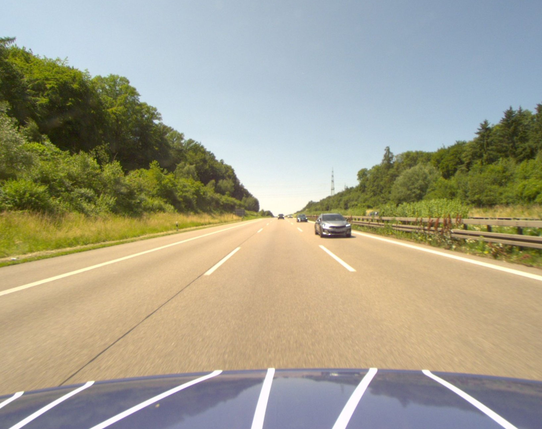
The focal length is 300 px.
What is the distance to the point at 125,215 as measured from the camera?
93.9 feet

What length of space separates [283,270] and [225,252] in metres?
4.97

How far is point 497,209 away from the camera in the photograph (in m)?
45.2

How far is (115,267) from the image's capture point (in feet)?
32.8

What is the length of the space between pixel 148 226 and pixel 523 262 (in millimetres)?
27366

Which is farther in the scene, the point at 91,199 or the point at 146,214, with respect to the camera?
the point at 146,214

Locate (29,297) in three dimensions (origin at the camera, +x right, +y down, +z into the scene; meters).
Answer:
(-5.15, 1.77, 6.40)

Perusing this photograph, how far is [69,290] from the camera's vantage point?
6981mm

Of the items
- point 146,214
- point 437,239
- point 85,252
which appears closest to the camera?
point 437,239

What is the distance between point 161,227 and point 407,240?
23360 millimetres

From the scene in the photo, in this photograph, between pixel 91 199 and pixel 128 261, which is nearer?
pixel 128 261

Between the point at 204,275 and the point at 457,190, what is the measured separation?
241 ft

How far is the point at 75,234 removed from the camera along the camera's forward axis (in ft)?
58.8

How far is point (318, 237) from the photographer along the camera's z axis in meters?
19.8

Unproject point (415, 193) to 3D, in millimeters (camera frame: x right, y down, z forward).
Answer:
(36970, -5322, 77432)

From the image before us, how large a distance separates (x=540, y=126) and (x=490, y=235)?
8013 centimetres

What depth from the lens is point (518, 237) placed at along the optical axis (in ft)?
31.6

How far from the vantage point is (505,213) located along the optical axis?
137 ft

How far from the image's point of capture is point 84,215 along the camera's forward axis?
20684mm

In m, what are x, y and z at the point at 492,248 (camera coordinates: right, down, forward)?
(6.46, 1.00, 8.77)

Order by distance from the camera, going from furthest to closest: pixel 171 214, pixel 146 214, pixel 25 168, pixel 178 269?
pixel 171 214, pixel 146 214, pixel 25 168, pixel 178 269

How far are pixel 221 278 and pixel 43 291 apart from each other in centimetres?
409

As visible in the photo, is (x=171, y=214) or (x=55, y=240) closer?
(x=55, y=240)
